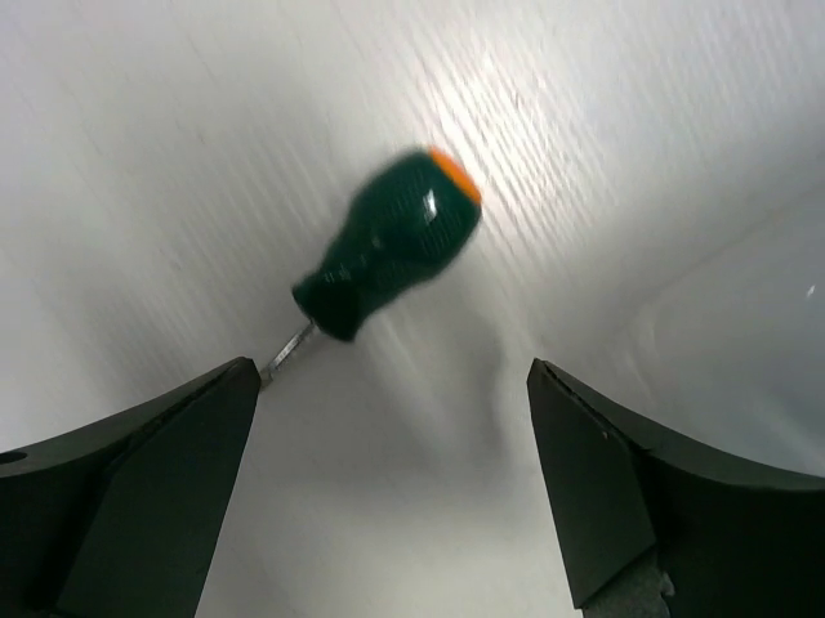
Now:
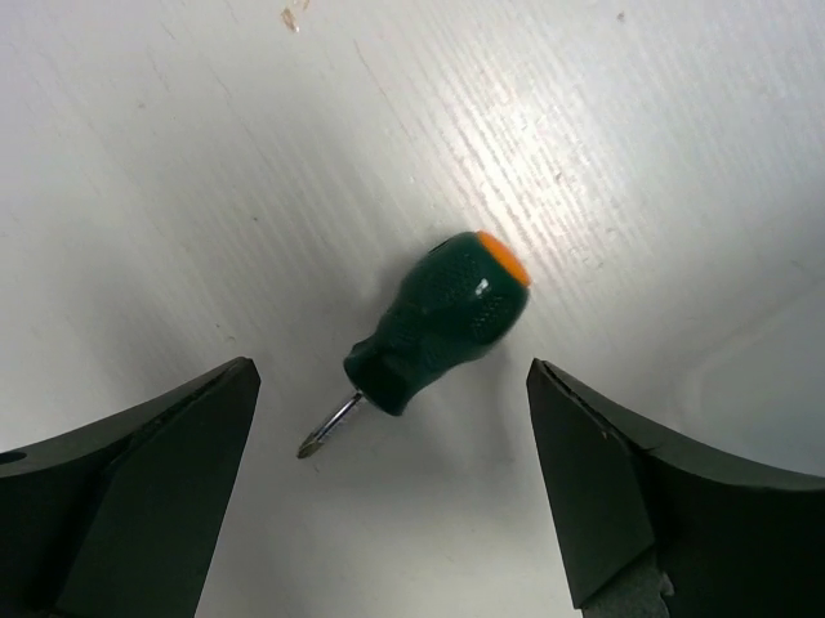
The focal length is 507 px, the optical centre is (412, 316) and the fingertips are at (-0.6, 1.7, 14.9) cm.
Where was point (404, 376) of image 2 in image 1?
[354, 301]
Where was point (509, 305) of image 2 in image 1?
[460, 222]
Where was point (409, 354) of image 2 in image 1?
[358, 278]
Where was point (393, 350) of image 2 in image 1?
[343, 275]
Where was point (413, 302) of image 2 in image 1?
[362, 223]
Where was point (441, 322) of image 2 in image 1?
[391, 242]
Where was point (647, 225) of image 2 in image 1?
[606, 155]
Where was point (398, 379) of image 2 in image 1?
[349, 304]
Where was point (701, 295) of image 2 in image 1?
[659, 229]
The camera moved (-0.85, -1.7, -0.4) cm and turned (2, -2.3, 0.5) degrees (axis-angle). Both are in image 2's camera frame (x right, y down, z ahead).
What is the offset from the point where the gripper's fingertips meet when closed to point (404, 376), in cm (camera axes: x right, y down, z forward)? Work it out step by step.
Same point in image 1: (354, 301)
Lens distortion: small
Corrected for the turn = (354, 301) rotated by (-2, 2.3, -0.5) degrees = (375, 319)
Disparity in y = 319 − 376 = -57 px
Pixels from centre = 319 − 316 = 3 px
Depth = (focal length × move down − pixels from centre × move ahead) / disparity = (507 × (-1.7) − 3 × (-0.4)) / (-57) = (-861.9 − (-1.2)) / (-57) = -860.7 / (-57) = 15.1 cm
Right of the camera = (x − centre x) × depth / focal length = (404 − 412) × 15.1 / 507 = -0.2 cm
Down from the camera = (y − centre y) × depth / focal length = (376 − 316) × 15.1 / 507 = 1.8 cm
Offset = (right, down, depth) − fingertips = (-0.2, 1.8, 15.1) − (-0.6, 1.7, 14.9) = (0.4, 0.1, 0.2) cm
Between the fingers? yes
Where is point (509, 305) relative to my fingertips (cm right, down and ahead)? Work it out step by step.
Same point in image 1: (460, 222)
Lens distortion: small
Corrected for the turn = (460, 222) rotated by (-2, 2.3, -0.5) degrees = (480, 239)
Disparity in y = 239 − 305 = -66 px
Pixels from centre = 239 − 316 = -77 px
Depth = (focal length × move down − pixels from centre × move ahead) / disparity = (507 × (-1.7) − (-77) × (-0.4)) / (-66) = (-861.9 − 30.8) / (-66) = -892.7 / (-66) = 13.5 cm
Right of the camera = (x − centre x) × depth / focal length = (509 − 412) × 13.5 / 507 = 2.6 cm
Down from the camera = (y − centre y) × depth / focal length = (305 − 316) × 13.5 / 507 = -0.3 cm
Offset = (right, down, depth) − fingertips = (2.6, -0.3, 13.5) − (-0.6, 1.7, 14.9) = (3.2, -2.0, -1.4) cm
Between the fingers? no
